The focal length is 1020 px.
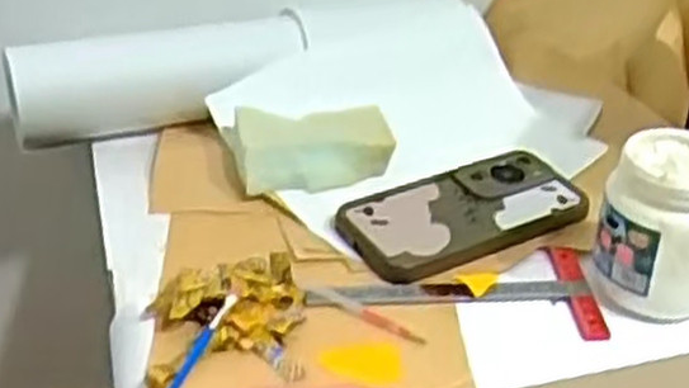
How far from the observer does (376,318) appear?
22.99 inches

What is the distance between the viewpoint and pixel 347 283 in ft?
2.031

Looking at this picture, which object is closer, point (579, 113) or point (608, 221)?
point (608, 221)

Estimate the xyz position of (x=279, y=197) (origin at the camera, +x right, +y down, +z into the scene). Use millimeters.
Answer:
(-43, 2, 680)

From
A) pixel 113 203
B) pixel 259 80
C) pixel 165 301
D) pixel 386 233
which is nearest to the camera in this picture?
pixel 165 301

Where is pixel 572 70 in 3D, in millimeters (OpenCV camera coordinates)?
(202, -110, 892)

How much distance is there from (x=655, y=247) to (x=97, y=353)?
0.542m

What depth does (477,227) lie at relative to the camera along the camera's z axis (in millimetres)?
646

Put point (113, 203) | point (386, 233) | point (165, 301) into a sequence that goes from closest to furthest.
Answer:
point (165, 301) < point (386, 233) < point (113, 203)

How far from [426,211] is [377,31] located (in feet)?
0.586

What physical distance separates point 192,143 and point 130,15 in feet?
0.323

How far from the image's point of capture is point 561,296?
0.605 metres

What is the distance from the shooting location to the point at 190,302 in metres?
0.555

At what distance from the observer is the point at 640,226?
55.7cm

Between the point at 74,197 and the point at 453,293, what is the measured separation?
0.358 metres

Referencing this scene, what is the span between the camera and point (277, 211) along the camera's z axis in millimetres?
682

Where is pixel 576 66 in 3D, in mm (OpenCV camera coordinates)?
(205, -112, 886)

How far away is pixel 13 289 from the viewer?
89.4cm

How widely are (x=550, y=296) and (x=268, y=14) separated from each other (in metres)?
0.344

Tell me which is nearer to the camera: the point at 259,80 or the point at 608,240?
the point at 608,240

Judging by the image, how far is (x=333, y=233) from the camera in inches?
25.72

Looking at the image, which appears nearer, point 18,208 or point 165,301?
point 165,301

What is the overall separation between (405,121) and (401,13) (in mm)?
95
